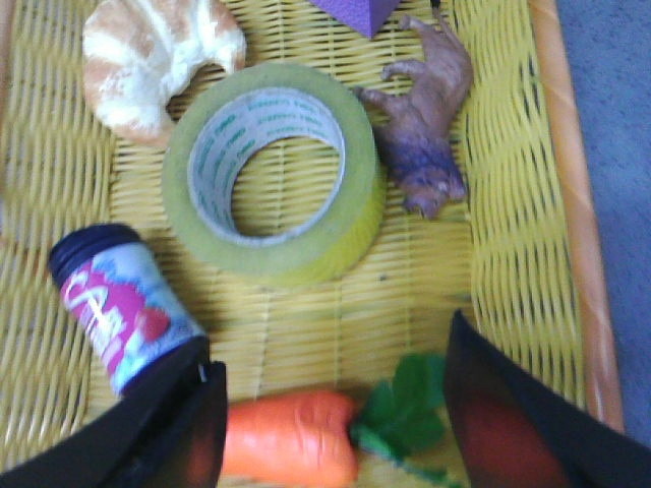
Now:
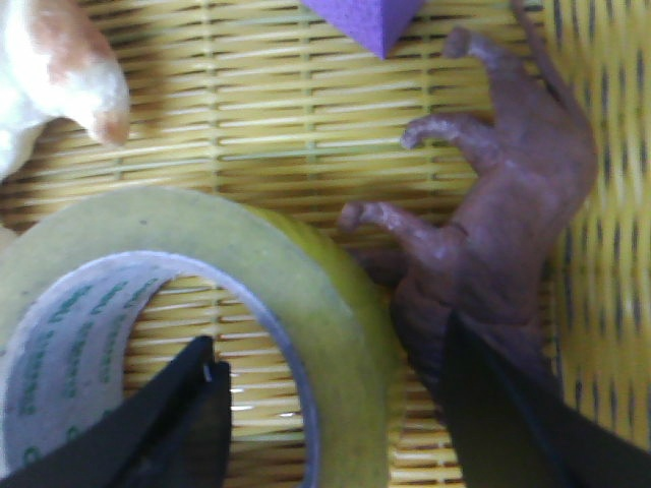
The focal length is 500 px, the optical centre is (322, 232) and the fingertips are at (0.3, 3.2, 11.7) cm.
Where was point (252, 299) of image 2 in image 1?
[315, 101]
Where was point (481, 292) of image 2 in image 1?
[419, 122]
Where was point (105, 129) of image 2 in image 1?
[235, 62]
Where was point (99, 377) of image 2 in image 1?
[221, 191]
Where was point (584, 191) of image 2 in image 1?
[467, 82]
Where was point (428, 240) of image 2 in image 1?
[393, 101]
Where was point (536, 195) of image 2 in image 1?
[443, 81]
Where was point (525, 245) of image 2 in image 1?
[439, 101]
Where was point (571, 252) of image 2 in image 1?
[468, 126]
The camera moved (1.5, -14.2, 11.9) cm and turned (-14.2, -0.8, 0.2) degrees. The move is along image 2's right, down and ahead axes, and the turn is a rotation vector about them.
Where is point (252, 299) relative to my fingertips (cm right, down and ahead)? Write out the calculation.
In image 1: (315, 101)
Lens distortion: small
Without the rotation = (315, 101) rotated by (14.2, 0.8, -0.2) degrees = (321, -44)
Shift in y = -44 - 299 = -343 px
Pixels from centre = -44 - 232 = -276 px
Depth = (focal length * move down - pixels from centre * move ahead) / shift = (500 * (-14.2) - (-276) * 11.9) / (-343) = (-7100 - (-3284.4)) / (-343) = -3815.6 / (-343) = 11.1 cm
Right of the camera = (x - centre x) * depth / focal length = (252 - 322) * 11.1 / 500 = -1.6 cm
Down from the camera = (y - centre y) * depth / focal length = (299 - 232) * 11.1 / 500 = 1.5 cm
From the fingertips = (right, down, depth) - fingertips = (-1.6, 1.5, 11.1) - (0.3, 3.2, 11.7) = (-1.9, -1.7, -0.6) cm
Would the fingertips close on that exact spot? no
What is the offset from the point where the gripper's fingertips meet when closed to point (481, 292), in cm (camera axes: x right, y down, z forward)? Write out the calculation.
In image 1: (419, 122)
Lens distortion: small
Without the rotation = (419, 122) rotated by (14.2, 0.8, -0.2) degrees = (435, -19)
Shift in y = -19 - 292 = -311 px
Pixels from centre = -19 - 232 = -251 px
Depth = (focal length * move down - pixels from centre * move ahead) / shift = (500 * (-14.2) - (-251) * 11.9) / (-311) = (-7100 - (-2986.9)) / (-311) = -4113.1 / (-311) = 13.2 cm
Right of the camera = (x - centre x) * depth / focal length = (481 - 322) * 13.2 / 500 = 4.2 cm
Down from the camera = (y - centre y) * depth / focal length = (292 - 232) * 13.2 / 500 = 1.6 cm
From the fingertips = (right, down, depth) - fingertips = (4.2, 1.6, 13.2) - (0.3, 3.2, 11.7) = (3.9, -1.6, 1.5) cm
Would the fingertips close on that exact spot? no
